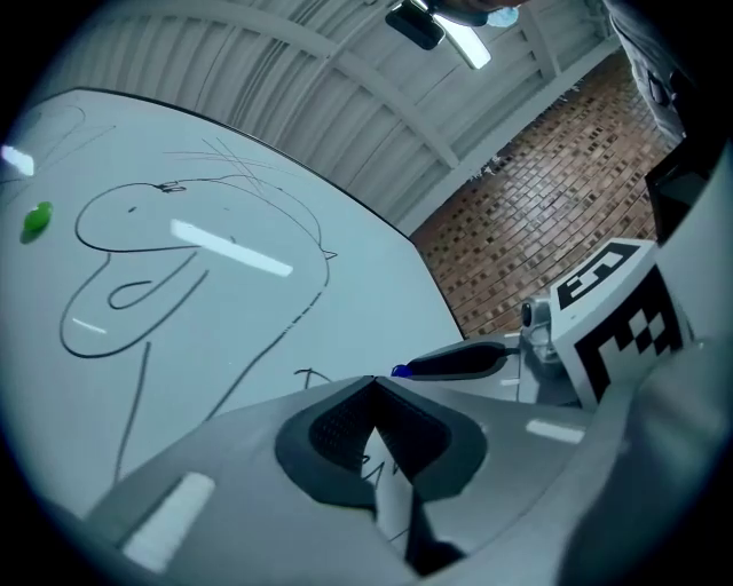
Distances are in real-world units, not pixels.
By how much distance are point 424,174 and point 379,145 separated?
0.54 m

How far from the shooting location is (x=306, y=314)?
144mm

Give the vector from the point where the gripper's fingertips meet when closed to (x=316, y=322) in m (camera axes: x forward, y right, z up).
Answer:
(0.038, -0.054, 0.027)

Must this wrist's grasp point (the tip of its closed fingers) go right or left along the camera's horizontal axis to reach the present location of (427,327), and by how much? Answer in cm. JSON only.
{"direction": "right", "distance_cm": 9.8}

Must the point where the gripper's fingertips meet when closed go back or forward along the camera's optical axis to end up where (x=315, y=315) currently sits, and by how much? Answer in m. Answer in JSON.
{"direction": "forward", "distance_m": 0.041}

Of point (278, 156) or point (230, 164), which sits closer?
point (230, 164)

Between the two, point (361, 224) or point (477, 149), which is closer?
point (361, 224)

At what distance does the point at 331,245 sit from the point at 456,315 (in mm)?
1094

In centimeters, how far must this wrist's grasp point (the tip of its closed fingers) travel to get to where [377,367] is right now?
6.0

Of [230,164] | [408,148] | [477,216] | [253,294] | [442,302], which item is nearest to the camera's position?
[253,294]

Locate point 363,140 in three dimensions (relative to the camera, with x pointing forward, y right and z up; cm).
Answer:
(114.2, -4.7, 124.7)

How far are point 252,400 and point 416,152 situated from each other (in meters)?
1.87

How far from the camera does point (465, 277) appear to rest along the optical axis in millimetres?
1089

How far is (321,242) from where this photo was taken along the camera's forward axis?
0.22 meters

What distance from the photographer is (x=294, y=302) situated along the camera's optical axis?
5.61 inches

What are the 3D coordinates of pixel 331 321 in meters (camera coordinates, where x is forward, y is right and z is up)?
(0.160, -0.036, -0.027)

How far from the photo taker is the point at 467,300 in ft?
3.46

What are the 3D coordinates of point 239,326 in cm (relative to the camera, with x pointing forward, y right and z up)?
(9.9, -8.7, -2.3)

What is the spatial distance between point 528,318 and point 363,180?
5.622ft

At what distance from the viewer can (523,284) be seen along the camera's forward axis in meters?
0.80

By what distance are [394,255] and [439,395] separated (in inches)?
13.97

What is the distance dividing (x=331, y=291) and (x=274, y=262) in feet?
0.21

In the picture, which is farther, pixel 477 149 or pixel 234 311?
pixel 477 149

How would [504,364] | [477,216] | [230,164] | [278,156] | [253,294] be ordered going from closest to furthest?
[504,364] < [253,294] < [230,164] < [278,156] < [477,216]

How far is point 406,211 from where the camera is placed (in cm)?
179.0

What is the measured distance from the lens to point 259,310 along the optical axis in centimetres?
11.6

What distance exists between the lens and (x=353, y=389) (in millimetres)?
82
